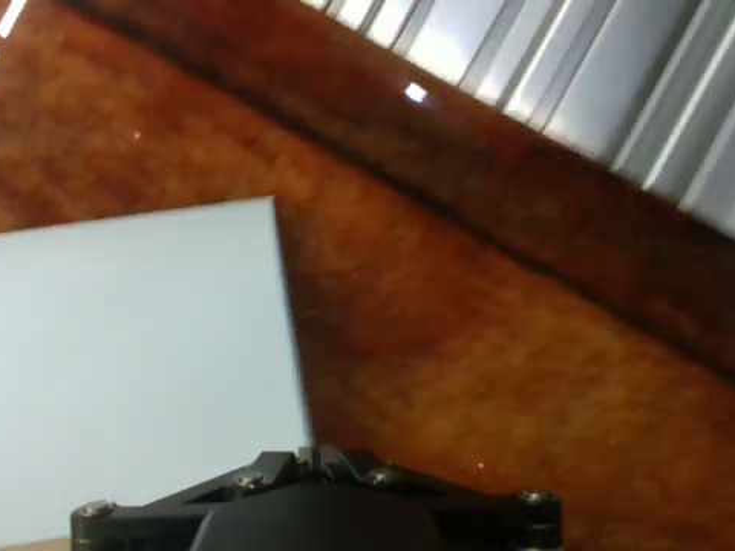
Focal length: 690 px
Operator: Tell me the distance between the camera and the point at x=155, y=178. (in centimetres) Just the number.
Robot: 34.4
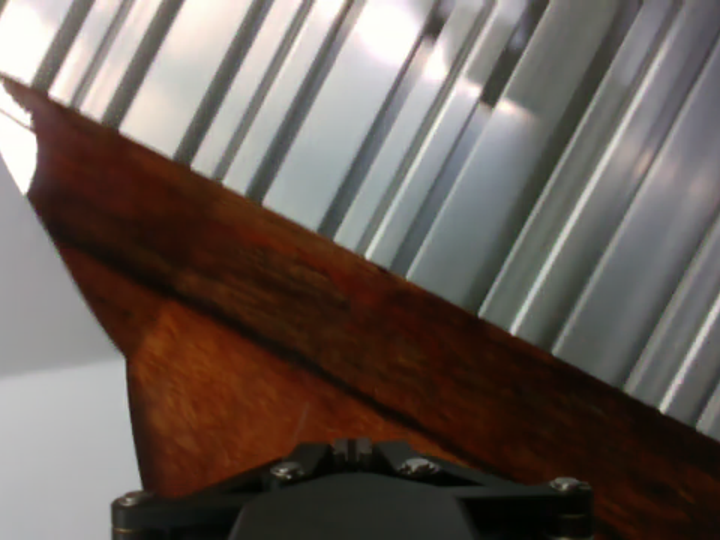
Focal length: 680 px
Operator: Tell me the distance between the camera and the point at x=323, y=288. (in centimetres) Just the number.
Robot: 33.1
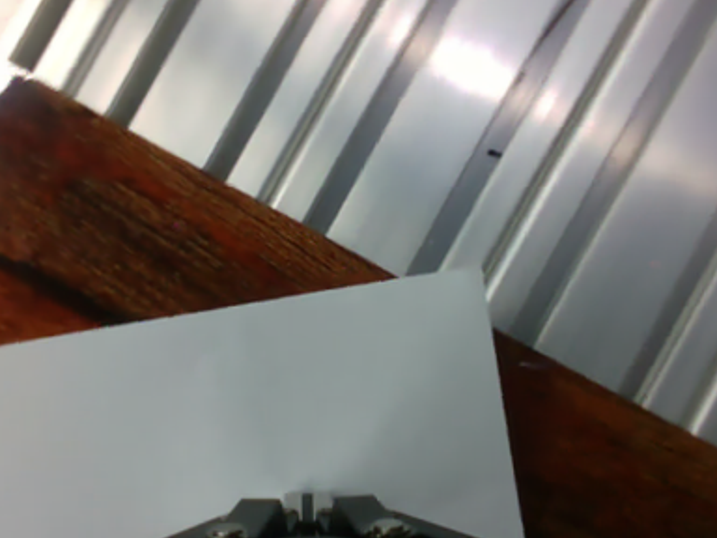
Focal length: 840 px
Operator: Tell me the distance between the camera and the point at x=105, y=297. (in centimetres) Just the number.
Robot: 28.7
